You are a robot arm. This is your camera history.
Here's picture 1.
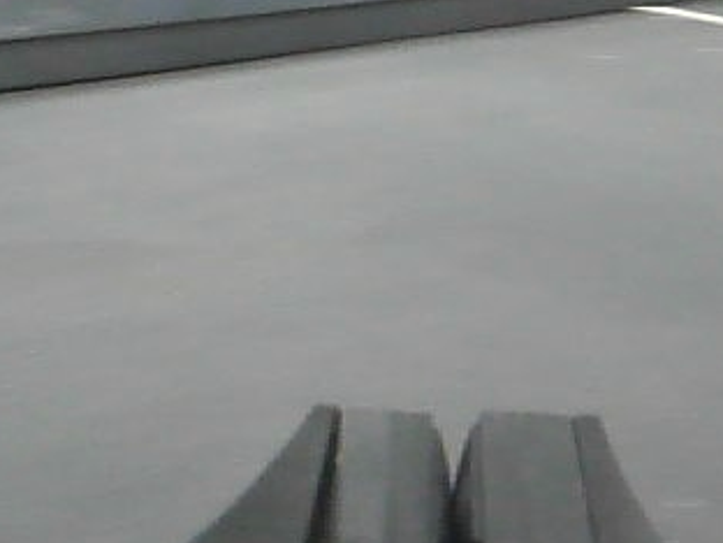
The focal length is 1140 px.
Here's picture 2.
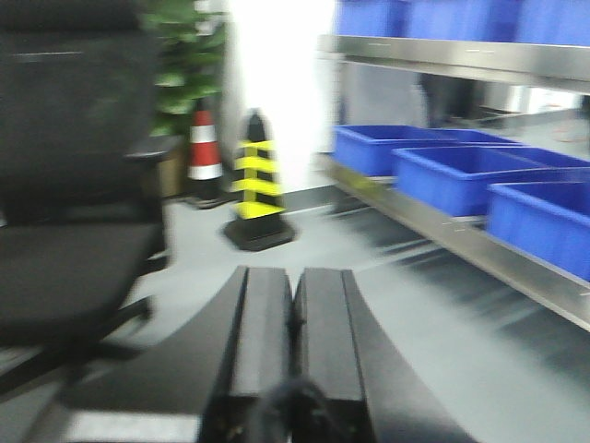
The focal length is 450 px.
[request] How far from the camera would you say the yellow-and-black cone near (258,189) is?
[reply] About 2090 millimetres
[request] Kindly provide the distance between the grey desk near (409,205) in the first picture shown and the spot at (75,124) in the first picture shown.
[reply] About 320 millimetres
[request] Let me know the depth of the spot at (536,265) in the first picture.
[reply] About 608 millimetres
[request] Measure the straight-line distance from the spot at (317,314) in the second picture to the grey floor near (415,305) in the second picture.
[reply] About 1693 millimetres
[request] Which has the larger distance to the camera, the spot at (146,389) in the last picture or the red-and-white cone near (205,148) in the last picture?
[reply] The red-and-white cone near (205,148) in the last picture
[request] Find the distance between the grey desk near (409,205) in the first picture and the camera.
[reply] About 700 millimetres
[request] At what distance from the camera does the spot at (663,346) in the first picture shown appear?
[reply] About 510 millimetres
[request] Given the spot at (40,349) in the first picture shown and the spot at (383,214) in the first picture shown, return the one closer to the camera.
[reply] The spot at (40,349) in the first picture shown
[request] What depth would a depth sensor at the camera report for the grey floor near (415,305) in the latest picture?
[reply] About 1687 millimetres
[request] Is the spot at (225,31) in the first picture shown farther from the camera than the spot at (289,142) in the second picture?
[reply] No
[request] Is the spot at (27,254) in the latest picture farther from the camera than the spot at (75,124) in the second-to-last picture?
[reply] Yes
